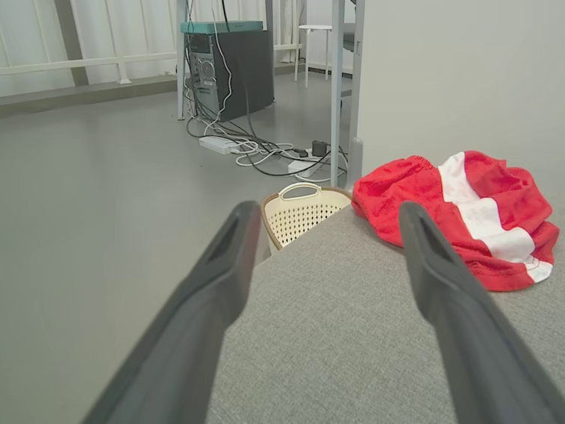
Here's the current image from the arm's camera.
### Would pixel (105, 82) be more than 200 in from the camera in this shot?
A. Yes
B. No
B

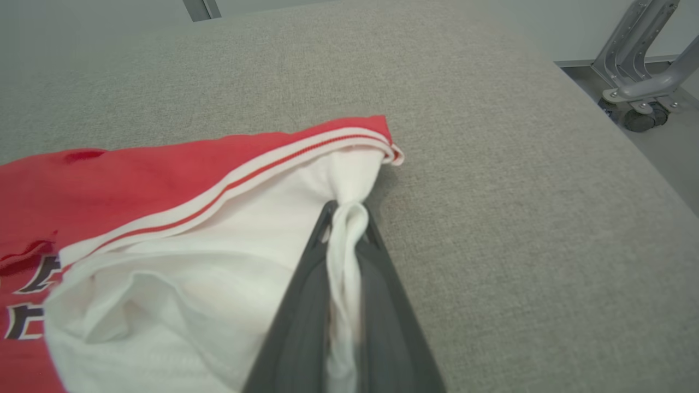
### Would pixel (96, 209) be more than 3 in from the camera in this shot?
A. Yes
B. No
A

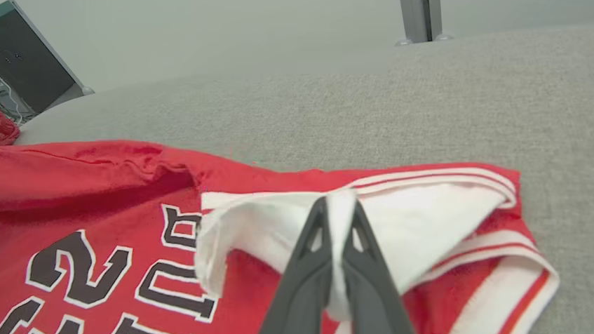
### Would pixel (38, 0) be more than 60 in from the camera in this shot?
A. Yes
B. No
B

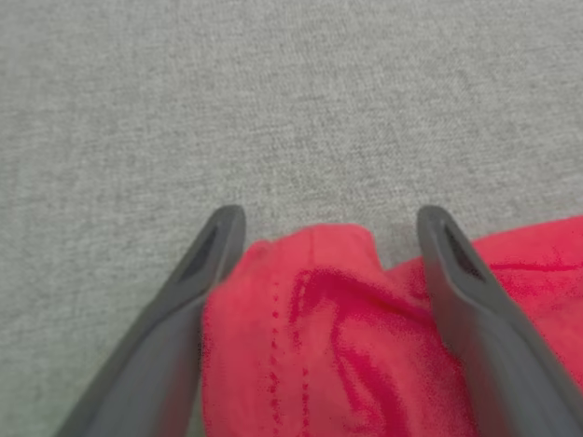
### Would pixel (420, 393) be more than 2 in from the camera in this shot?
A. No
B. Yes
B

